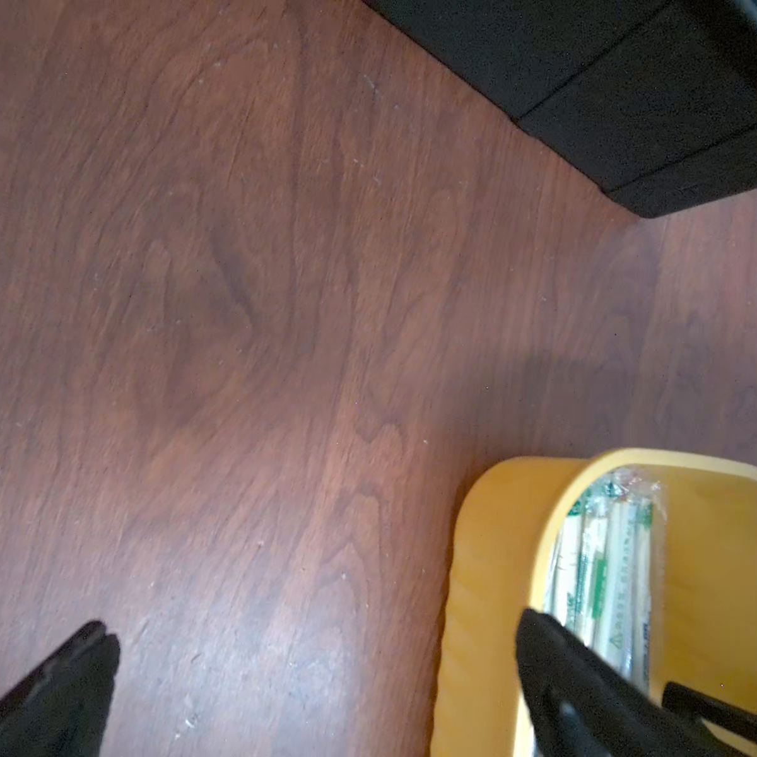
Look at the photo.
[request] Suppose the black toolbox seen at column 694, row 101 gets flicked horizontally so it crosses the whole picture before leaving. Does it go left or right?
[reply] left
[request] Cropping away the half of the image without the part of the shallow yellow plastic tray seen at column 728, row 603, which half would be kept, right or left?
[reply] right
